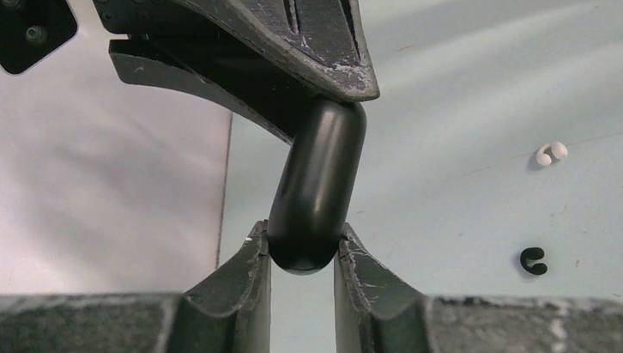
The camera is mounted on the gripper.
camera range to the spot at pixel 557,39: 41.9 centimeters
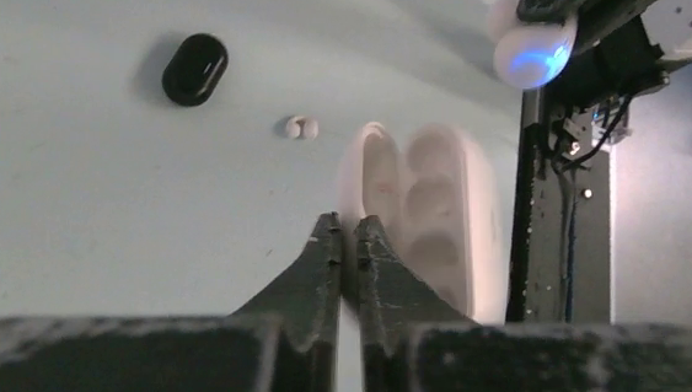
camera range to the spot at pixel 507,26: 12.9 centimeters
